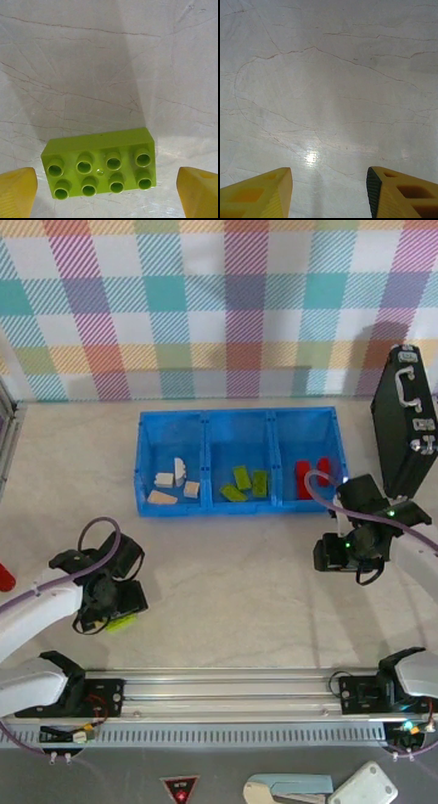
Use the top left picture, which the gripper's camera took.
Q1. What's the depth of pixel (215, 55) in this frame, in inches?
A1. 4.0 in.

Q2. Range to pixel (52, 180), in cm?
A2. 10.1 cm.

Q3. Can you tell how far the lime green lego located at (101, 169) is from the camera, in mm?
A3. 101 mm.

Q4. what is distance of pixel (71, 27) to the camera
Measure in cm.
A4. 9.4 cm.

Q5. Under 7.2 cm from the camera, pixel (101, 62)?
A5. No.

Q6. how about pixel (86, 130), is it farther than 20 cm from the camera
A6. No.

